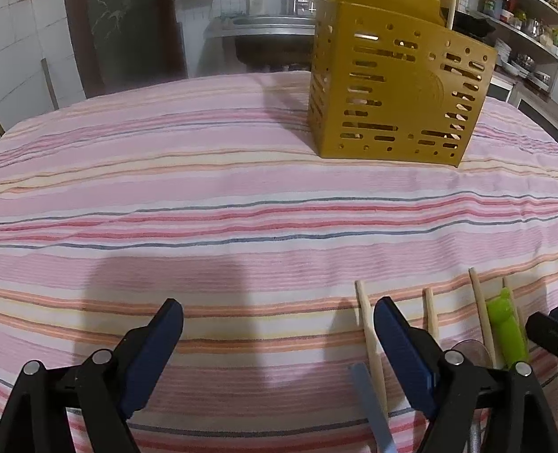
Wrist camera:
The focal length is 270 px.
Q: Estimate the distance from the camera to the spot at (208, 15). No need to be exact.
A: It's about 1060 millimetres away.
Q: Estimate the distance from the camera to the spot at (59, 233). No need to be exact.
A: It's about 159 millimetres away.
Q: Estimate the distance from the camera to the spot at (357, 379). No need to be exact.
A: It's about 112 millimetres away.
Q: Estimate the distance from the camera to the spot at (353, 262). No need to be exact.
A: It's about 156 millimetres away.
Q: Estimate the distance from the camera to the spot at (182, 296). No need to be exact.
A: It's about 139 millimetres away.
